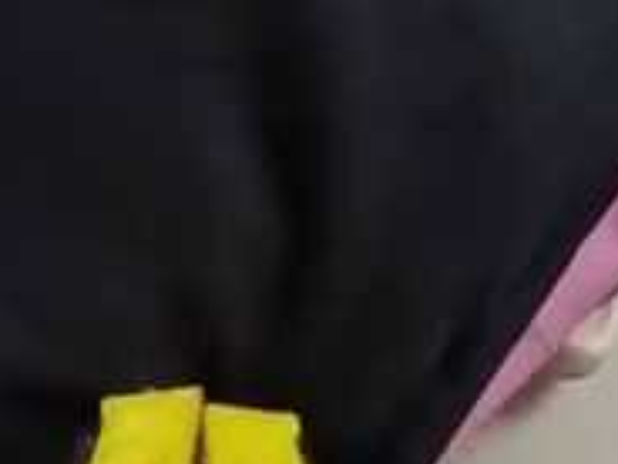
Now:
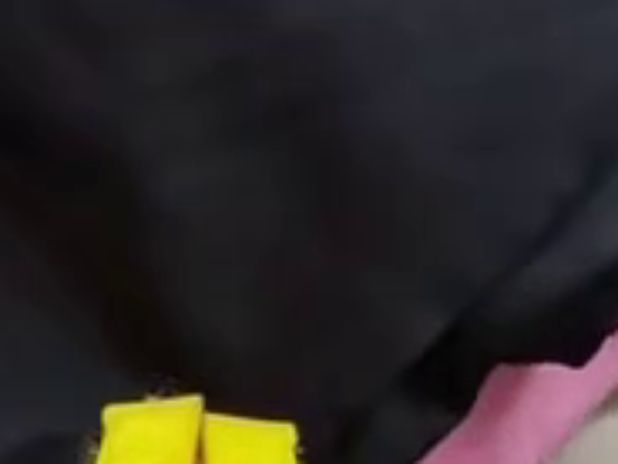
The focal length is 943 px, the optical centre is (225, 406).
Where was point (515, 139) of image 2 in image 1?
[426, 107]
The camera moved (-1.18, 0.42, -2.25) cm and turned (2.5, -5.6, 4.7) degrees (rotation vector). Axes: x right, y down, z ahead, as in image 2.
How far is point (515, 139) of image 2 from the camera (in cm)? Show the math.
In image 1: (426, 107)
Lens distortion: too large to triangulate
Depth by eye ≈ 19.6 cm
